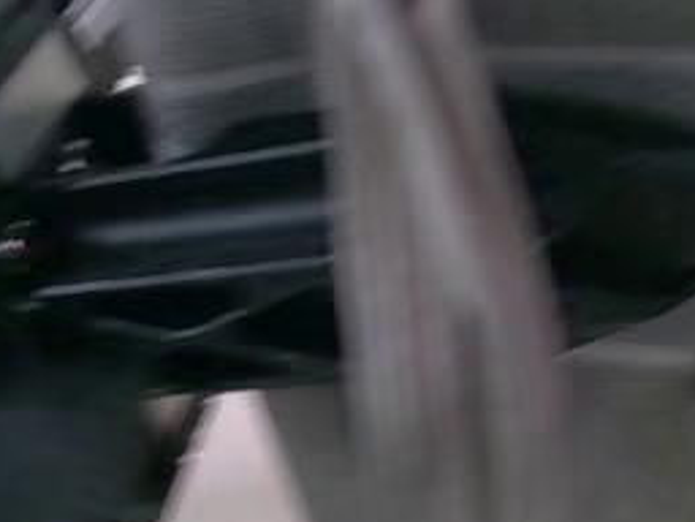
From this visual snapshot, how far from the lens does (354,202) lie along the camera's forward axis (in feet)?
0.292

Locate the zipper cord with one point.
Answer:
(403,275)

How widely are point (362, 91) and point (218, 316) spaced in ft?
0.097

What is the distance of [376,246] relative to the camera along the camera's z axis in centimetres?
9.0

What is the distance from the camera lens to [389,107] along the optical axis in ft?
0.280

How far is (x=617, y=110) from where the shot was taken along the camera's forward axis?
98 millimetres

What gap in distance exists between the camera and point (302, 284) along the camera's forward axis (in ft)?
0.326

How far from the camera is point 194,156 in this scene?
10.4 cm

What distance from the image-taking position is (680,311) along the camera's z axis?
4.43 inches

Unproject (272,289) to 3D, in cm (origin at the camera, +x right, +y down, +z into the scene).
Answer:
(-0.7, 0.3, 10.1)

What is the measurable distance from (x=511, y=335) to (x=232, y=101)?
3.4 centimetres

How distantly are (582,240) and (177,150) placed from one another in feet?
0.132

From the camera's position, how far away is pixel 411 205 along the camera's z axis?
8.8cm

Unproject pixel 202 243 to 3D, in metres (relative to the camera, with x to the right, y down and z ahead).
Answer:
(-0.014, -0.002, 0.102)

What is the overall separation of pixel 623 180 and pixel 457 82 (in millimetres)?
20
